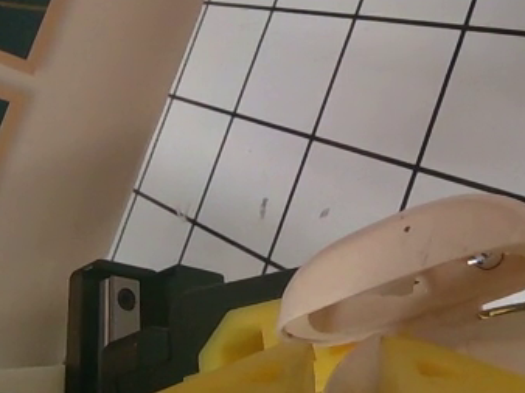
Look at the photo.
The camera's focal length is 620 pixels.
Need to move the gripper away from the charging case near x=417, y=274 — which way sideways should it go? left
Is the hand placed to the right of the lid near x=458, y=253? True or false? False
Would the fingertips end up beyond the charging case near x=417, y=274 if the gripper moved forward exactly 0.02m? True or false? True
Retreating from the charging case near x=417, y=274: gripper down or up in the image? down
